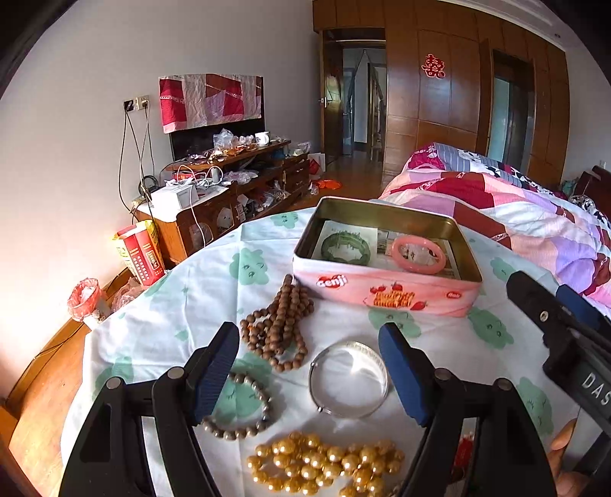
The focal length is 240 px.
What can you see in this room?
There are bracelets, bead strings and a pink tin on a cloth-covered table, with a bed, a TV on a wooden cabinet and wood-paneled doorways behind.
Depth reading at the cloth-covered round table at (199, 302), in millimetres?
around 226 millimeters
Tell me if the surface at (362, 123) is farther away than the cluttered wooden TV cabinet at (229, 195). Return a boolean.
true
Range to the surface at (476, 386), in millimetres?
around 62 millimeters
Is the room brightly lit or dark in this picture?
Brightly lit
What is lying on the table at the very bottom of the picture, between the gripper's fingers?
A string of gold-coloured beads
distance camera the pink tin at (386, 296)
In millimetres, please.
around 218 millimeters
